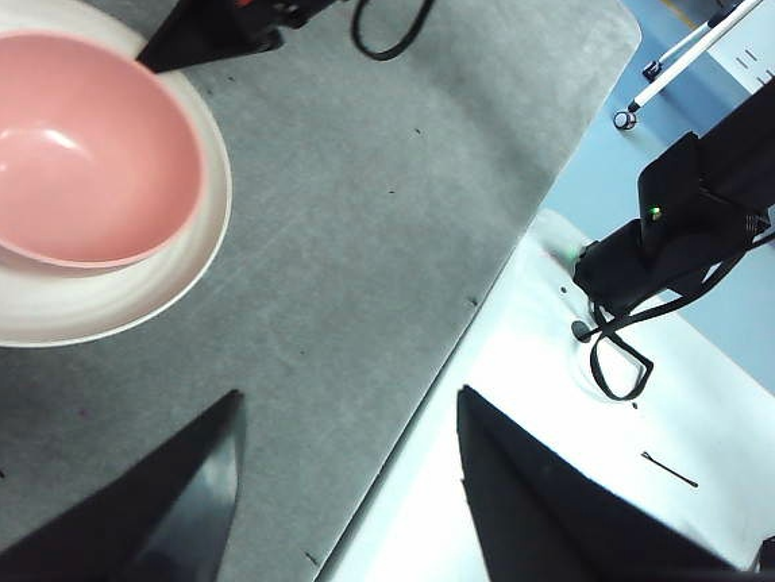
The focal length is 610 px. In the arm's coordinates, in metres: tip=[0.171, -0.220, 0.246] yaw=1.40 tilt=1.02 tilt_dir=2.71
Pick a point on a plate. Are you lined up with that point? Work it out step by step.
Plate: at (74, 319)
Going straight down, the gripper lands at: (171, 572)
Gap right in the image ≈ -0.070 m
Gap up in the image ≈ 0.101 m
Image right, in the arm's axes = (cos(yaw), sin(yaw)) = (cos(1.40), sin(1.40)) = (0.170, 0.985)
Image up, in the arm's axes = (-sin(yaw), cos(yaw)) = (-0.985, 0.170)
Move = gap right * image right + gap up * image up = -0.070 * (0.170, 0.985) + 0.101 * (-0.985, 0.170) = (-0.111, -0.052) m
Goal = tip + move = (0.171, -0.220) + (-0.111, -0.052) = (0.060, -0.272) m
Length of the move = sqrt((-0.111)^2 + (-0.052)^2) = 0.123 m
Lined up (within 0.02 m)? 0.123 >= 0.02, so no
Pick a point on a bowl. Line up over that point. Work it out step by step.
Bowl: at (53, 151)
Going straight down, the gripper lands at: (171, 572)
Gap right in the image ≈ -0.104 m
Gap up in the image ≈ 0.198 m
Image right, in the arm's axes = (cos(yaw), sin(yaw)) = (cos(1.40), sin(1.40)) = (0.170, 0.985)
Image up, in the arm's axes = (-sin(yaw), cos(yaw)) = (-0.985, 0.170)
Move = gap right * image right + gap up * image up = -0.104 * (0.170, 0.985) + 0.198 * (-0.985, 0.170) = (-0.213, -0.069) m
Goal = tip + move = (0.171, -0.220) + (-0.213, -0.069) = (-0.042, -0.289) m
Length of the move = sqrt((-0.213)^2 + (-0.069)^2) = 0.224 m
Already lined up (within 0.02 m)? 0.224 >= 0.02, so no
